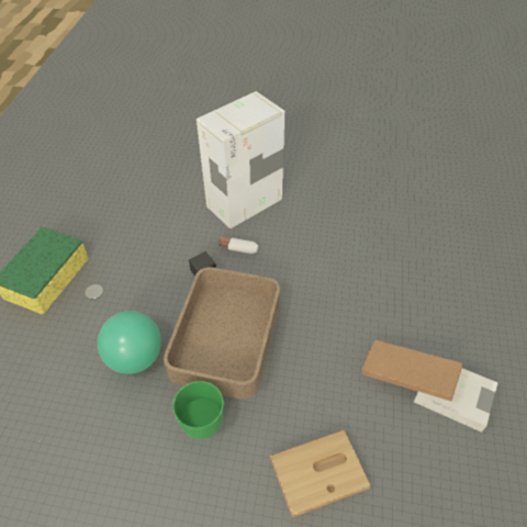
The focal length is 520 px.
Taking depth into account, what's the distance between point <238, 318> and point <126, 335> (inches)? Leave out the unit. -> 5.5
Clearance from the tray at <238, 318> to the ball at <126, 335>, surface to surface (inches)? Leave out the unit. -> 0.3
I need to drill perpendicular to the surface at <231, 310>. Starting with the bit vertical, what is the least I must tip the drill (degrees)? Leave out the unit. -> 0
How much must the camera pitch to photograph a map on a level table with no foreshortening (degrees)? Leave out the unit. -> 40
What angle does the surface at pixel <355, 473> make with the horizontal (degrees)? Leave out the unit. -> 0
